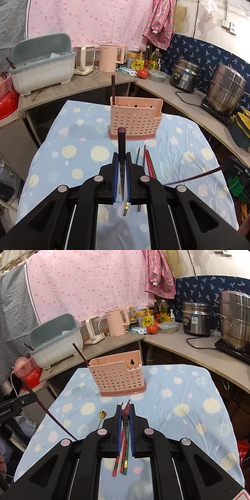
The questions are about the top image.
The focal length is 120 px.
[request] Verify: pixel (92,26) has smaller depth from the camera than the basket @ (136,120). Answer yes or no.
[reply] no
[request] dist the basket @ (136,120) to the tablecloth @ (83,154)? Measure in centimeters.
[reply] 20.7
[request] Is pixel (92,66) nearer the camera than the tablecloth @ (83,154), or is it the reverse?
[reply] tablecloth @ (83,154)
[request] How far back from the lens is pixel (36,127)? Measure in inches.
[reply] 27.5
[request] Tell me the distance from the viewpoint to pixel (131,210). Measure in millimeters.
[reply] 249
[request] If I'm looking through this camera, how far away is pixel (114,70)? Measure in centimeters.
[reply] 88.5
